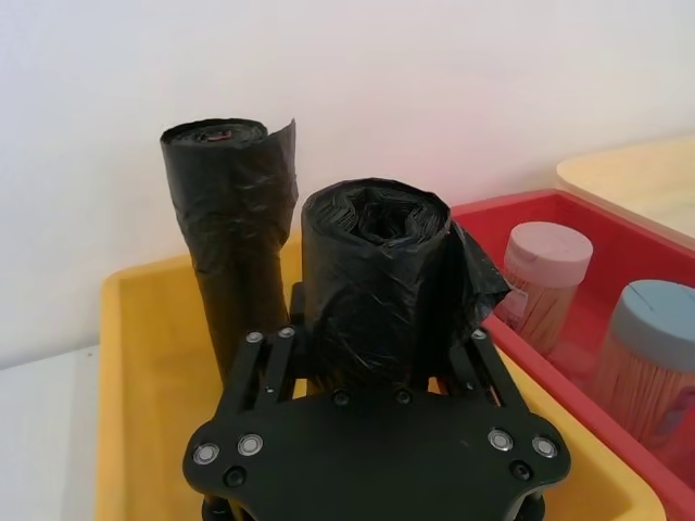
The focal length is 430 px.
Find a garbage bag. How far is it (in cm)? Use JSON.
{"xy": [402, 284], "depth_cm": 11.7}
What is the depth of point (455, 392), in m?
0.133
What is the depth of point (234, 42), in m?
0.256
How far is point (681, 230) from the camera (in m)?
0.508
